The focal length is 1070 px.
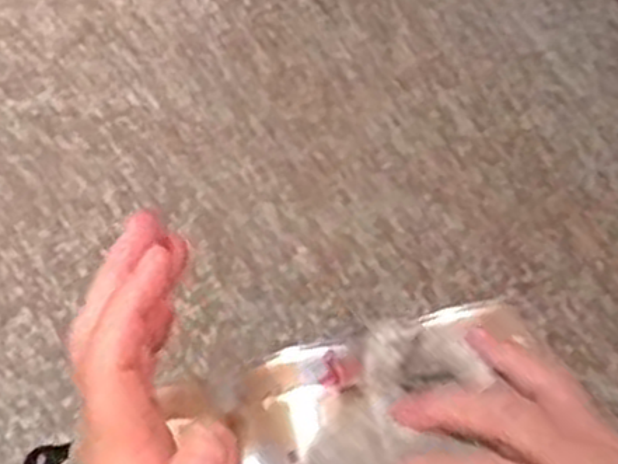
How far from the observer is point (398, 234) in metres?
1.087

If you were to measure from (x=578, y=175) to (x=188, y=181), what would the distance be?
0.415 meters

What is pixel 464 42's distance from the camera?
1.203m

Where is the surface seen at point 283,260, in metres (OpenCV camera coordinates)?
(-0.025, 0.027, 1.055)

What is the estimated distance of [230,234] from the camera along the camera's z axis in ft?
3.499

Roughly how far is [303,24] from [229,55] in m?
0.092

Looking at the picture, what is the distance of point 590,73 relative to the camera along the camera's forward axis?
1.198 m

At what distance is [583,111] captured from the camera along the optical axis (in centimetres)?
117.0

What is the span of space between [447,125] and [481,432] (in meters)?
0.806

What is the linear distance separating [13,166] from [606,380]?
622 mm

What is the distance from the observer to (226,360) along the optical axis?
1012 millimetres

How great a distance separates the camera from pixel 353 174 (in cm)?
111.7

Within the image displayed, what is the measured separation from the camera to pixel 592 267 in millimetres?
1094

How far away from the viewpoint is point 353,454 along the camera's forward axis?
39.6cm

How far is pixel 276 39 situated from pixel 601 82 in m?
0.368

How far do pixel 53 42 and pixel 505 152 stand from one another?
1.652 ft

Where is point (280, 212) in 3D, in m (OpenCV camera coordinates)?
(-0.028, -0.021, 1.086)

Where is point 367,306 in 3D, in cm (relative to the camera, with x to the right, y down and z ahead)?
(5.7, 7.1, 104.5)
